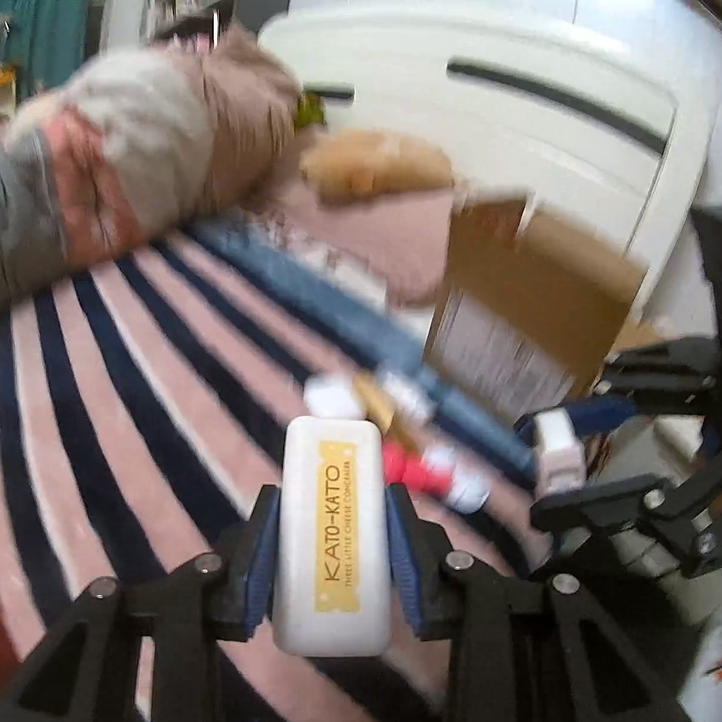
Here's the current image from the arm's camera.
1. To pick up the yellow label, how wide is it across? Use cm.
1.3 cm
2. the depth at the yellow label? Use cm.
11.3 cm
